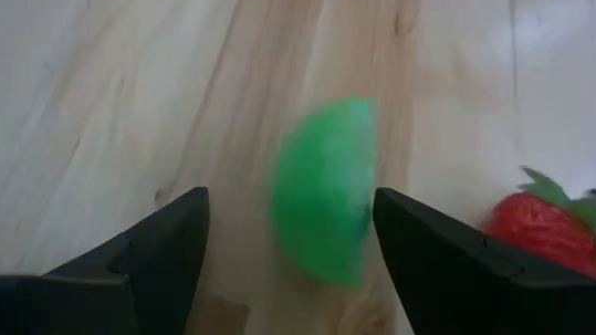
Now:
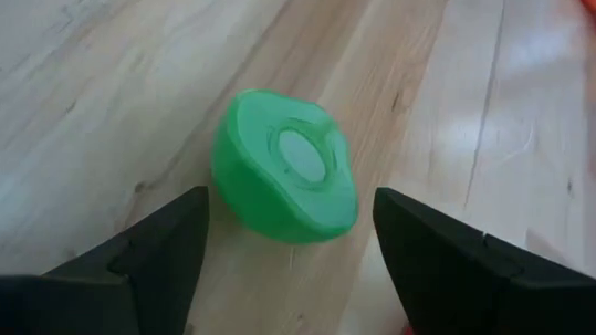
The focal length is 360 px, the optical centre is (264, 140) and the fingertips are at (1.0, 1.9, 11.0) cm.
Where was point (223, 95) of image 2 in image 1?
[211, 84]
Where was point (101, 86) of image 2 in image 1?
[96, 119]
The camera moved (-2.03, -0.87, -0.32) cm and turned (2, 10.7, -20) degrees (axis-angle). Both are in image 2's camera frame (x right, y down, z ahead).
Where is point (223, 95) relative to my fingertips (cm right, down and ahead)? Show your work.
Match in image 1: (211, 84)
Lens distortion: small
With the camera's turn undone = (211, 84) rotated by (-2, -10.7, 20) degrees = (163, 67)
Parallax in x = 163 - 223 = -60 px
Pixels from centre = 163 - 264 = -101 px
Depth = (focal length * move right - pixels from centre * move ahead) / parallax = (360 * (-2.03) - (-101) * (-0.32)) / (-60) = (-730.8 - 32.32) / (-60) = -763.12 / (-60) = 12.7 cm
Right of the camera = (x - centre x) * depth / focal length = (223 - 264) * 12.7 / 360 = -1.4 cm
Down from the camera = (y - centre y) * depth / focal length = (95 - 140) * 12.7 / 360 = -1.6 cm
Offset = (right, down, depth) - fingertips = (-1.4, -1.6, 12.7) - (1.0, 1.9, 11.0) = (-2.4, -3.5, 1.7) cm
If I closed now, would that point be between the fingertips? no
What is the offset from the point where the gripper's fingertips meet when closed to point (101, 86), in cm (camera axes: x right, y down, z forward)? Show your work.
Match in image 1: (96, 119)
Lens distortion: small
With the camera's turn undone = (96, 119) rotated by (-2, -10.7, 20) degrees = (26, 55)
Parallax in x = 26 - 101 = -75 px
Pixels from centre = 26 - 264 = -238 px
Depth = (focal length * move right - pixels from centre * move ahead) / parallax = (360 * (-2.03) - (-238) * (-0.32)) / (-75) = (-730.8 - 76.16) / (-75) = -806.96 / (-75) = 10.8 cm
Right of the camera = (x - centre x) * depth / focal length = (101 - 264) * 10.8 / 360 = -4.9 cm
Down from the camera = (y - centre y) * depth / focal length = (86 - 140) * 10.8 / 360 = -1.6 cm
Offset = (right, down, depth) - fingertips = (-4.9, -1.6, 10.8) - (1.0, 1.9, 11.0) = (-5.9, -3.5, -0.2) cm
If I closed now, would that point be between the fingertips? no
